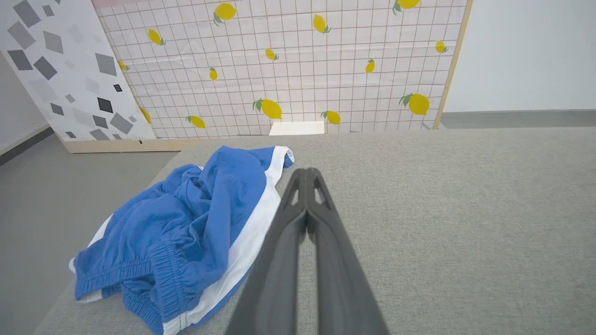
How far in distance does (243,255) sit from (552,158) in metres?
0.471

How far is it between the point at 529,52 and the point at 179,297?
140.2 cm

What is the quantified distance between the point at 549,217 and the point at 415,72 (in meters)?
0.709

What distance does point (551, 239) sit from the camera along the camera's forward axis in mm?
222

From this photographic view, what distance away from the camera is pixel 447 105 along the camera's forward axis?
1.067 meters

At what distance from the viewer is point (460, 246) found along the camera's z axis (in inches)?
8.98

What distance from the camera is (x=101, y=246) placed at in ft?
0.792

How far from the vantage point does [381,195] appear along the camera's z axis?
29.4cm

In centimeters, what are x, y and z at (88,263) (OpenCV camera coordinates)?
(-21.1, 10.6, 21.9)

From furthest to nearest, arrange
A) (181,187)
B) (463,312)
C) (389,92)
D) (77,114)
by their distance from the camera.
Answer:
(77,114)
(389,92)
(181,187)
(463,312)

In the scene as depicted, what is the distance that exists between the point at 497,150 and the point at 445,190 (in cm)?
15.7

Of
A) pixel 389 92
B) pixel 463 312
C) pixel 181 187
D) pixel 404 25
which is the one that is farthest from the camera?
pixel 389 92

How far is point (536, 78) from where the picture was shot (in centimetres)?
95.9

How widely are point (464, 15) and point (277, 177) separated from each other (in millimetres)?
839

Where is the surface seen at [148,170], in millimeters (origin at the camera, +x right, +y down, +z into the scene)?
(-692, 54, 1042)

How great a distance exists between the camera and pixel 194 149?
1.561 feet

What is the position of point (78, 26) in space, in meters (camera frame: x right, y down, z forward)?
(-0.806, -0.487, 0.789)

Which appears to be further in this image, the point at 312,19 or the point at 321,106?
the point at 321,106

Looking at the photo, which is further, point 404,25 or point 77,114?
point 77,114

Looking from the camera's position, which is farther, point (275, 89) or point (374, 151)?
point (275, 89)

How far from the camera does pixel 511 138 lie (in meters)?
0.387

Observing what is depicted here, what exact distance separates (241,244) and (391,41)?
81.8 cm

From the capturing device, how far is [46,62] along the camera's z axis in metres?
0.882
